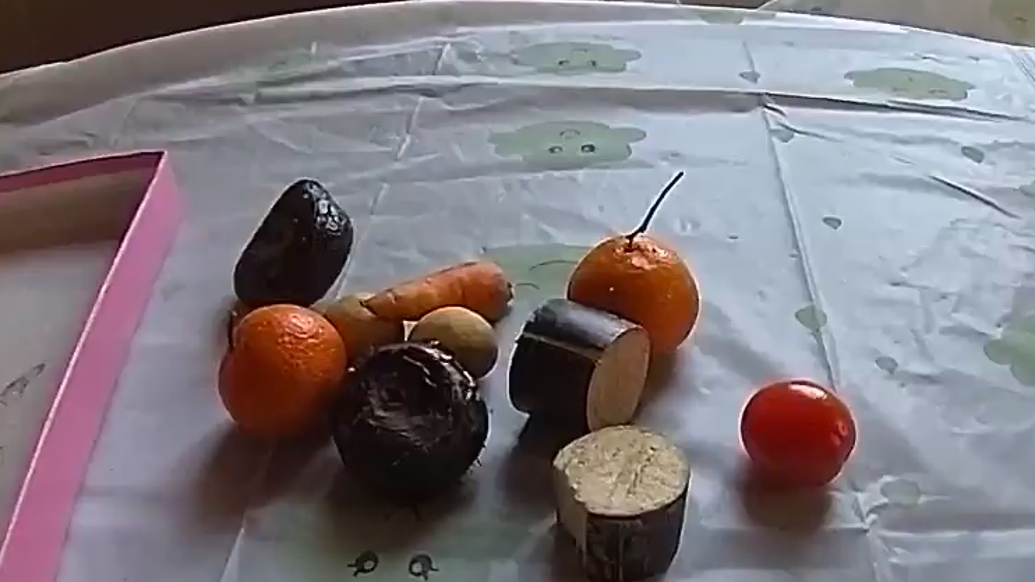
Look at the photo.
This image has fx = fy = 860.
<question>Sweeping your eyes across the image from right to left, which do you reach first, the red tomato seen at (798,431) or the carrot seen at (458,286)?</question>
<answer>the red tomato</answer>
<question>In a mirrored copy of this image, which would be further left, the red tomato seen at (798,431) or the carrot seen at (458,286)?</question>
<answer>the red tomato</answer>
